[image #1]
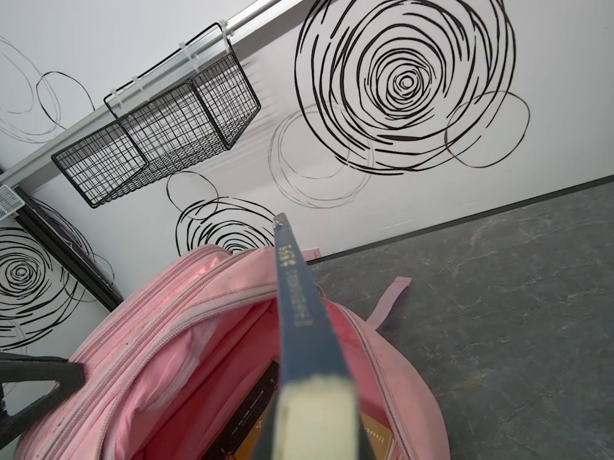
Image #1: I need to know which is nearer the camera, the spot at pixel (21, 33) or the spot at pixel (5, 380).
The spot at pixel (5, 380)

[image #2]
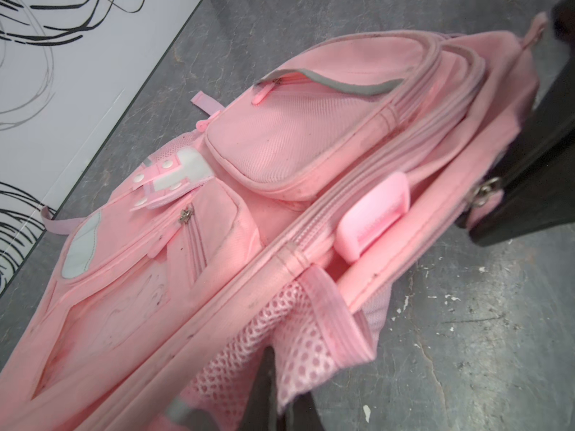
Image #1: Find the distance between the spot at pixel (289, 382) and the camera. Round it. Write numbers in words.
Six centimetres

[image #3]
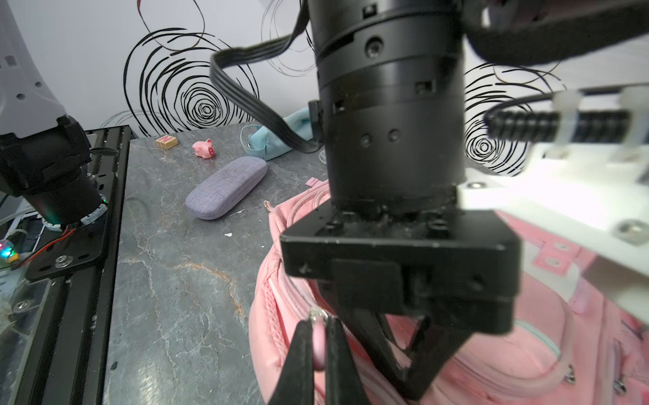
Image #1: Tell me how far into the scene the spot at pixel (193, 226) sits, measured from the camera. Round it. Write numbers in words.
Seventy-six centimetres

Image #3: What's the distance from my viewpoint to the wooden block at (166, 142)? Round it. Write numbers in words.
Forty-nine centimetres

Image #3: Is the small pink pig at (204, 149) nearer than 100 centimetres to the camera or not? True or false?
True

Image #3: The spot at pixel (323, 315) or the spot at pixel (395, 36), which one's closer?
The spot at pixel (395, 36)

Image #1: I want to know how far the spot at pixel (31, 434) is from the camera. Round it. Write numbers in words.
Twenty-three centimetres

